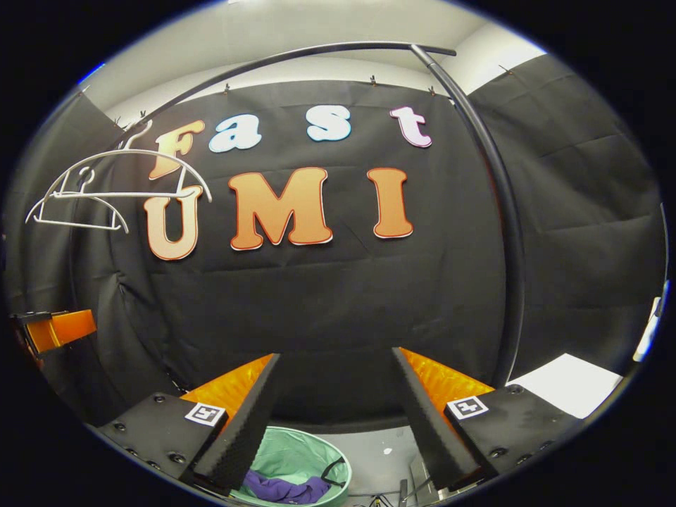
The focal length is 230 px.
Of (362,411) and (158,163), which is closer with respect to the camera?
(158,163)

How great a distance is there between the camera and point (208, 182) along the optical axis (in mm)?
749

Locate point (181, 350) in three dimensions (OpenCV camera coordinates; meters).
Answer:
(-0.716, 0.499, 0.756)

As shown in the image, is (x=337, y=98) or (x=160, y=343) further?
(x=337, y=98)

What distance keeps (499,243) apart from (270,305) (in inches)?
43.03

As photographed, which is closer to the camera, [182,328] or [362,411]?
[182,328]

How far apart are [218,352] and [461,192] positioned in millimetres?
1338

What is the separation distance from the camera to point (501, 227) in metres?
0.895

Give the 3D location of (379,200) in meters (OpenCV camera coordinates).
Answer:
(0.160, -0.234, 0.841)

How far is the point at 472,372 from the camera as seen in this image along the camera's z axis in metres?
0.877

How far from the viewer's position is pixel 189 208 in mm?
725

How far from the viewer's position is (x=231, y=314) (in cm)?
76.3

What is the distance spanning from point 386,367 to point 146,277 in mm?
1164

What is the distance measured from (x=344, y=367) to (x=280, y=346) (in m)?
0.285

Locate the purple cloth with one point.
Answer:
[283, 487]

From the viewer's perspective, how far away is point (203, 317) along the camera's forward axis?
29.50 inches

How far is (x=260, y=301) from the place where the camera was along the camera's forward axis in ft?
2.548

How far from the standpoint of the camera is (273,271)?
78.3 cm
